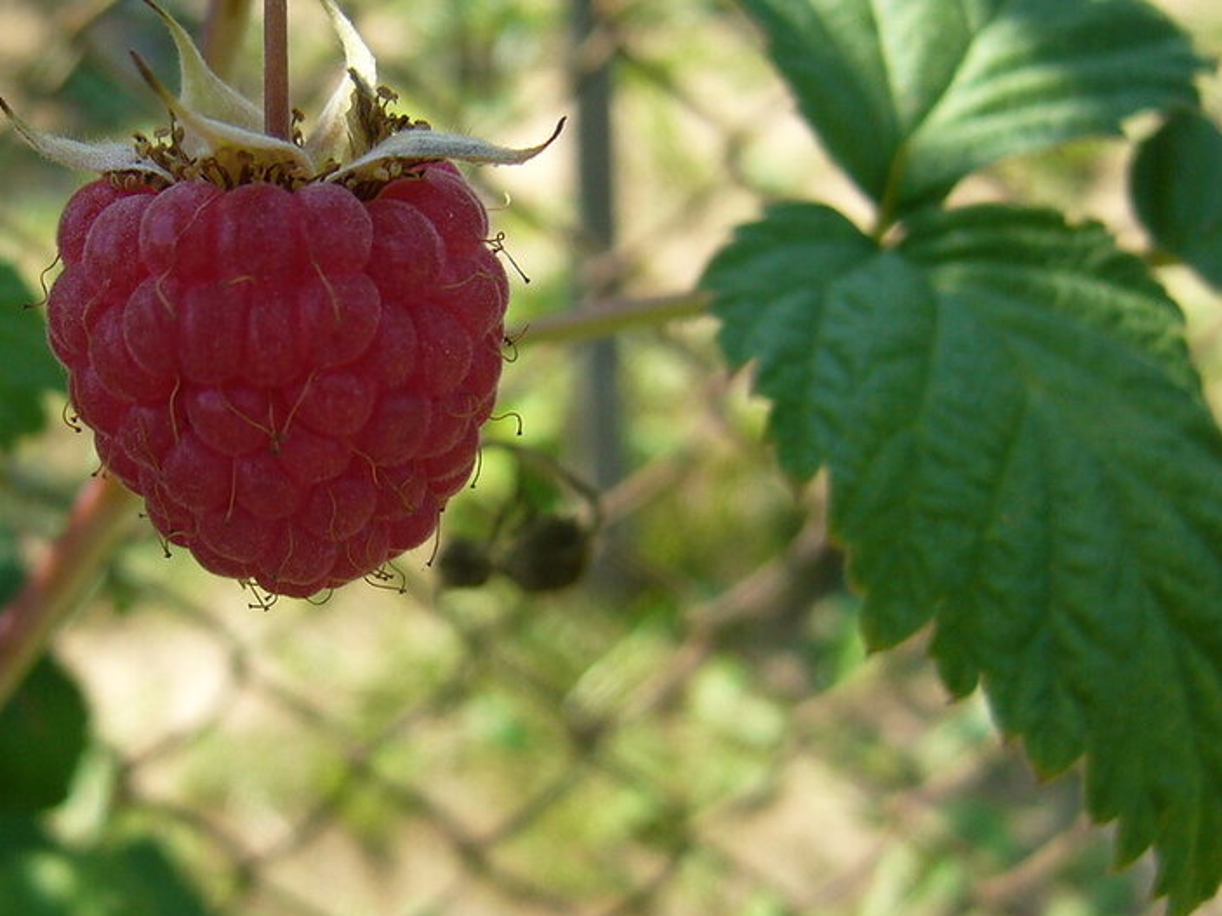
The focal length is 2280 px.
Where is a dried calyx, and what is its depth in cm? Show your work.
Location: (247, 143)
Edge pixels: (9, 126), (557, 131)
Span in the image = √((557 - 9)² + (131 - 126)²) = 548 px
Physical span ≈ 2.4 cm
Depth = focal length × physical span / span in the image = 2280 × 2.4 / 548 = 10.0 cm
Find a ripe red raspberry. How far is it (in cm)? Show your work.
Location: (280, 325)
Edge pixels: (164, 13), (331, 584)
Span in the image = √((331 - 164)² + (584 - 13)²) = 595 px
Physical span ≈ 2.7 cm
Depth = focal length × physical span / span in the image = 2280 × 2.7 / 595 = 10.3 cm
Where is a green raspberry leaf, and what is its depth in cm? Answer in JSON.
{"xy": [943, 28], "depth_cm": 14.2}
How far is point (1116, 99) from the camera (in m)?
0.14
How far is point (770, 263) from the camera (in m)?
0.13
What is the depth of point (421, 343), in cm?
10.2
